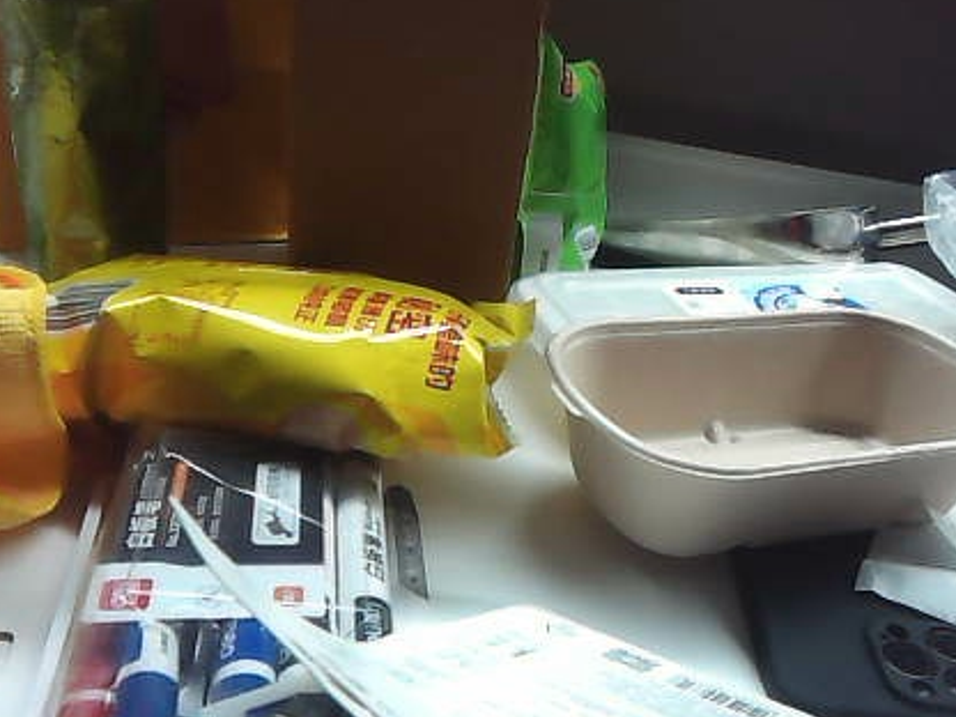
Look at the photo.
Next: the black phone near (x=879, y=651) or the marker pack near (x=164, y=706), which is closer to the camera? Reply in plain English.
Measured from the camera, the closer of the black phone near (x=879, y=651) and the marker pack near (x=164, y=706) is the marker pack.
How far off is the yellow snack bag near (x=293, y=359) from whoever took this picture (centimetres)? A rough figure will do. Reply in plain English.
In camera coordinates, the yellow snack bag near (x=293, y=359) has a depth of 33 cm.
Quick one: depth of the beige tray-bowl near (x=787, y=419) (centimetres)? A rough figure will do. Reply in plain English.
The z-distance from the camera to the beige tray-bowl near (x=787, y=419) is 46 cm.
